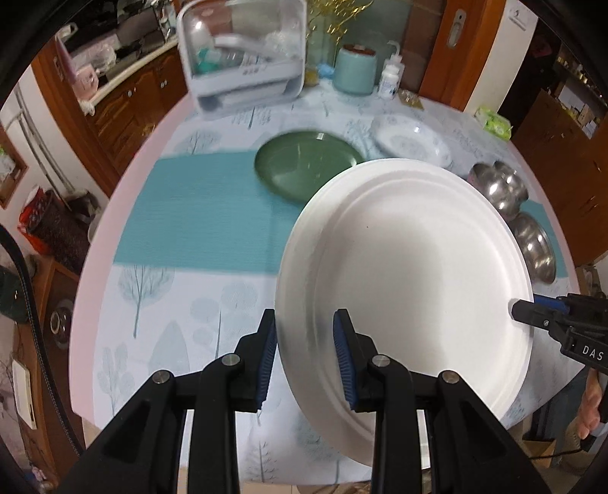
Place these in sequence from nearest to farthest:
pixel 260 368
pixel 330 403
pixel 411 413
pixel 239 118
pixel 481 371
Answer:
1. pixel 411 413
2. pixel 260 368
3. pixel 330 403
4. pixel 481 371
5. pixel 239 118

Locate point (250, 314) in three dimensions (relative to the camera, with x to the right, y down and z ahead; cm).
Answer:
(-5.7, 6.3, 25.1)

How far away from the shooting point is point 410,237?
0.499ft

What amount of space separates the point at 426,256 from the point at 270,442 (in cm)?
23.3

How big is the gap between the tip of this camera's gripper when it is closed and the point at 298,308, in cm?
2.3

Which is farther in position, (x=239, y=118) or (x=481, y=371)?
(x=239, y=118)

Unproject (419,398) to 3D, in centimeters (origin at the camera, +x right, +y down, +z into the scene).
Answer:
(4.0, 4.8, 6.2)

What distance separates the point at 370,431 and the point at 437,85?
878 mm

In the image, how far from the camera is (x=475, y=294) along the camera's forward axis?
5.70 inches

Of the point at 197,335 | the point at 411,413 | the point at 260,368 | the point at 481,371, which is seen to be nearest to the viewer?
the point at 411,413

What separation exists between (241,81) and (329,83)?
0.981 ft

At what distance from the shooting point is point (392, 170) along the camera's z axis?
150 millimetres

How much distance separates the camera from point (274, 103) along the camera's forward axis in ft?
1.470

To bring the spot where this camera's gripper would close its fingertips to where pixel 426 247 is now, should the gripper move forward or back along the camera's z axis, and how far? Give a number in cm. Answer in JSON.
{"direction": "forward", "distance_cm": 2.2}

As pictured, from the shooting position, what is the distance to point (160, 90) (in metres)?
1.134

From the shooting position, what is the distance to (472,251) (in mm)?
155

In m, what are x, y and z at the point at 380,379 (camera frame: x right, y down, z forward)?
(0.026, 0.041, 0.068)

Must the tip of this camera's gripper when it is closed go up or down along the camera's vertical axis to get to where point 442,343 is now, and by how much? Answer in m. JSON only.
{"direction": "down", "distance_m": 0.024}

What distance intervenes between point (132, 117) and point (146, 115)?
16.4 centimetres

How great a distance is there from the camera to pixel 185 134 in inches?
15.54

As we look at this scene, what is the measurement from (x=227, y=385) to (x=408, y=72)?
860mm

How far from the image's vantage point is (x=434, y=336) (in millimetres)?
133

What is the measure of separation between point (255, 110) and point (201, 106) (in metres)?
0.119

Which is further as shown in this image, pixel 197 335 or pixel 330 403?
pixel 197 335

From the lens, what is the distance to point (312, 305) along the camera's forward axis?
11.5cm

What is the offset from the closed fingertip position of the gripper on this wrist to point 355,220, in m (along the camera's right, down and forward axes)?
(0.034, -0.058, 0.014)

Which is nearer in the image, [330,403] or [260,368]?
[260,368]
